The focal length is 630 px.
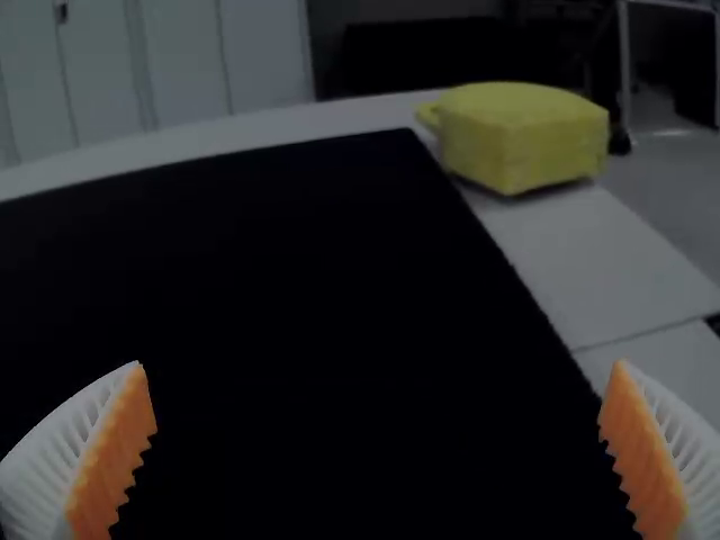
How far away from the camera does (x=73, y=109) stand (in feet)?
10.79

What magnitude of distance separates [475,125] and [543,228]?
13.8 cm

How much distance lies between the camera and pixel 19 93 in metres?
3.14

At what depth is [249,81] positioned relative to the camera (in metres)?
3.40

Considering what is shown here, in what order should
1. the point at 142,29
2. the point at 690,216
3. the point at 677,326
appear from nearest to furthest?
the point at 677,326, the point at 690,216, the point at 142,29

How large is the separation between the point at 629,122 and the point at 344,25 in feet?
6.50

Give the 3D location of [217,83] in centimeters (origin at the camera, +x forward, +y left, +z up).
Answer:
(337.9, 87.9, 115.4)

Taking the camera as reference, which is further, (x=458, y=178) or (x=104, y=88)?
(x=104, y=88)

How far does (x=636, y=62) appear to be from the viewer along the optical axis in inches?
141.88

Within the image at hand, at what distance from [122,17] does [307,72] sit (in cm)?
119.3

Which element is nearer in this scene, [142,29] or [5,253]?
[5,253]

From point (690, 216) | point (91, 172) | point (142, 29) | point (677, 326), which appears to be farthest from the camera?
point (142, 29)

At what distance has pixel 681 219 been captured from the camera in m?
2.57

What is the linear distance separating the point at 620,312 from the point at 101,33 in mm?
3467

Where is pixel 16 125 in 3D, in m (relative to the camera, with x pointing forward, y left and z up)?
(3.247, 2.257, 1.002)

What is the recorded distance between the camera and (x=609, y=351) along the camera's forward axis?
17.39 inches

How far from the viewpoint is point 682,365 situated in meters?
0.41

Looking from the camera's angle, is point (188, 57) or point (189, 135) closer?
point (189, 135)

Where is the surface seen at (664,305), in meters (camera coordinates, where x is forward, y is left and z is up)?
(0.486, -0.258, -0.021)

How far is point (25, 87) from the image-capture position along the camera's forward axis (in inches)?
123.03

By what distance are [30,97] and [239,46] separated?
138.8 cm

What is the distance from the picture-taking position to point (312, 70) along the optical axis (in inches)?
136.47

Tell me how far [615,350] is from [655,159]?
330.9 cm
